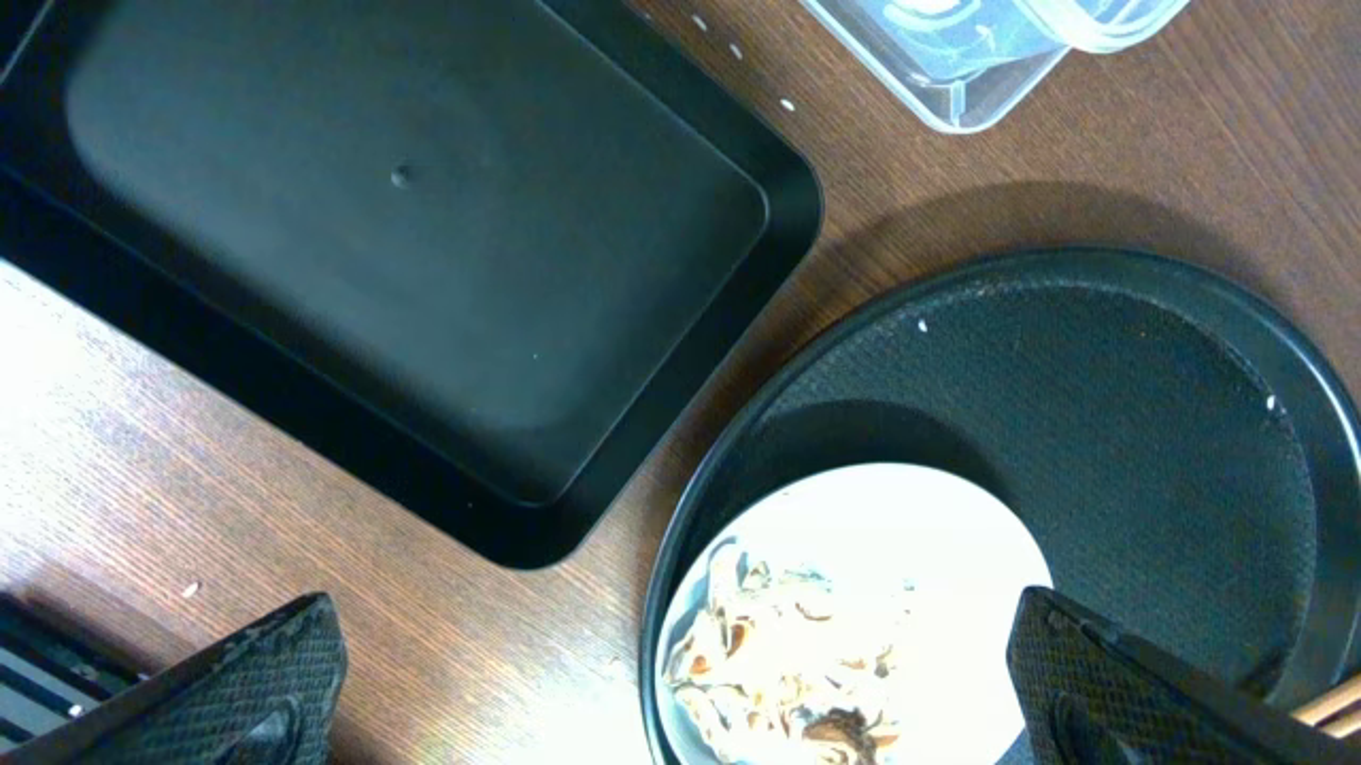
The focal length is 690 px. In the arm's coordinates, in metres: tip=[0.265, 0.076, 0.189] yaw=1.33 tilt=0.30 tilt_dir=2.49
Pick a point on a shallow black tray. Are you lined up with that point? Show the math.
Shallow black tray: at (437, 215)
Where the gripper would land: (623, 376)
Offset right in the image: about -0.072 m
Offset up in the image: about 0.065 m
Image right, in the arm's axes = (cos(yaw), sin(yaw)) = (cos(1.33), sin(1.33)) = (0.238, 0.971)
Image up, in the arm's axes = (-sin(yaw), cos(yaw)) = (-0.971, 0.238)
Move = offset right * image right + offset up * image up = -0.072 * (0.238, 0.971) + 0.065 * (-0.971, 0.238) = (-0.080, -0.054) m
Goal = tip + move = (0.265, 0.076) + (-0.080, -0.054) = (0.185, 0.022) m
Distance to move = sqrt((-0.080)^2 + (-0.054)^2) = 0.097 m
Lined up (within 0.02 m)? 0.097 >= 0.02, so no
